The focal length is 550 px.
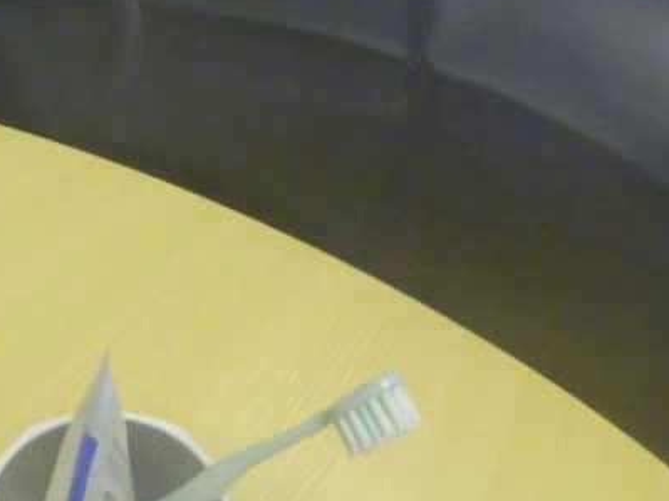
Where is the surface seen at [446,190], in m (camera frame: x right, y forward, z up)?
(0.097, 0.466, 0.061)

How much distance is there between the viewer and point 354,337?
37.5 centimetres

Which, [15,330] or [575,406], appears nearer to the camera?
[15,330]

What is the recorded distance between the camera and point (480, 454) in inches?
12.56

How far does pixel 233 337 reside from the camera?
342 millimetres

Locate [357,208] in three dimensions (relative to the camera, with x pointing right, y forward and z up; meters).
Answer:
(0.023, 0.512, 0.044)

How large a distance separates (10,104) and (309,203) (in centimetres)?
40.1

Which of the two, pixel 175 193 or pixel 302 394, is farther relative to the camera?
pixel 175 193

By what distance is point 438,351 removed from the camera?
391mm

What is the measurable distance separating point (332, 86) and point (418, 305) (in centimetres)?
22.0

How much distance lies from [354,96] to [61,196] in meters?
0.275

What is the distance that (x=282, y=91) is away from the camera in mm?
505

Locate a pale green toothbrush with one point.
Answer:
(272, 449)

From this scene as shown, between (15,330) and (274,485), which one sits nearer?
(274,485)

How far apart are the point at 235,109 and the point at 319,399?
13.60 inches

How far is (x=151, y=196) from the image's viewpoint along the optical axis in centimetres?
47.6

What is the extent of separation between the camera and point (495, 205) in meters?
0.449

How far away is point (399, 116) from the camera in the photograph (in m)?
0.461
